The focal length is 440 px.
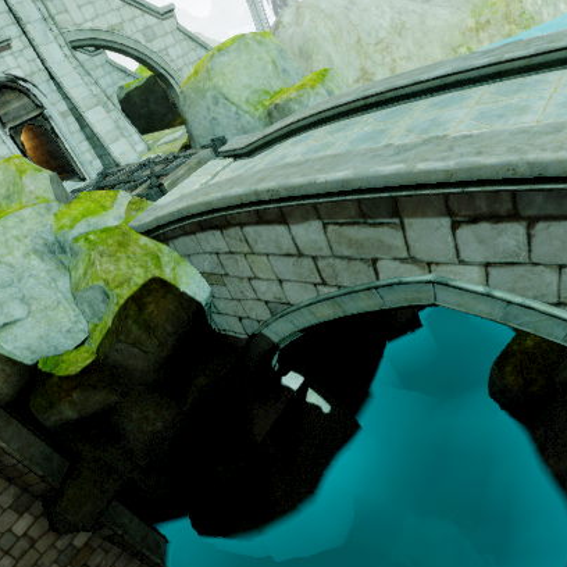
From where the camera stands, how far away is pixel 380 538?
11835 mm

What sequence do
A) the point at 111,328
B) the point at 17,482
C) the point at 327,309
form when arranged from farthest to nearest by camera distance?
1. the point at 17,482
2. the point at 111,328
3. the point at 327,309

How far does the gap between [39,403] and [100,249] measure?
2.95 meters

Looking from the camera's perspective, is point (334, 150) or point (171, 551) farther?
point (171, 551)

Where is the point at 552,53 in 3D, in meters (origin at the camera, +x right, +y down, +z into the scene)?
(3.41, -2.91, 5.77)

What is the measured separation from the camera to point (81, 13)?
1361 cm

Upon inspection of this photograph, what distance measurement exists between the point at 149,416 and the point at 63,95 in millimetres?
10426

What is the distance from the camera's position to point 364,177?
4.64 metres

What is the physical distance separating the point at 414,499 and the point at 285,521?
3765 millimetres

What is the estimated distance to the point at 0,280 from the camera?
7732 millimetres

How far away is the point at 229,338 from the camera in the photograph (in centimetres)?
907

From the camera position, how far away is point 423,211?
4.71 meters

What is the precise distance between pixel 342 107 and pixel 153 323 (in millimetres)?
4906

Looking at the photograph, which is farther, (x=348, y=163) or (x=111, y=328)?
(x=111, y=328)

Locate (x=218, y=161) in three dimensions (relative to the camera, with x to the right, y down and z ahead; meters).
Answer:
(-1.49, -2.78, 10.31)

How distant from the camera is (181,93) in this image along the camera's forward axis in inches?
459

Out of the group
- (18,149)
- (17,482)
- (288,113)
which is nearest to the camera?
(17,482)

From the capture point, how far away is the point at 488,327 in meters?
14.6

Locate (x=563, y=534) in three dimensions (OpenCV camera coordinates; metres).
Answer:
(5.77, 5.18, 9.03)

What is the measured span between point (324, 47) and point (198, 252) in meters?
39.0

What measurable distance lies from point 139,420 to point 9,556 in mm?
4228

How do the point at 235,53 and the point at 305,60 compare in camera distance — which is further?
the point at 305,60

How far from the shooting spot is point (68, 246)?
813 cm
